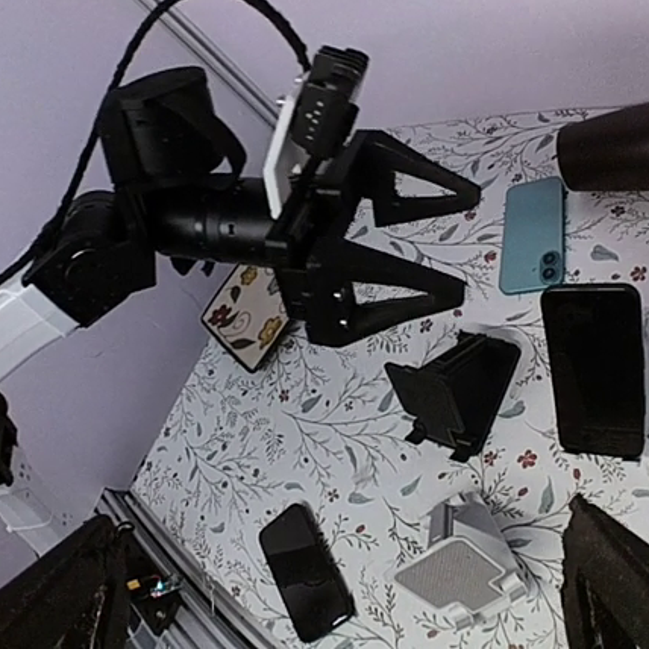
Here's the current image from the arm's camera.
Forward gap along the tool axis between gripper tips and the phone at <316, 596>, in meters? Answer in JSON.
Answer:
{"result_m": 0.213}
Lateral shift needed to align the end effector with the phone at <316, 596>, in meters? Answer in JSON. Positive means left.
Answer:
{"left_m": 0.022}
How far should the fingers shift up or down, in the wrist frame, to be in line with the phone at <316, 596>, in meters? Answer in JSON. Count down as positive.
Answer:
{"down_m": 0.388}
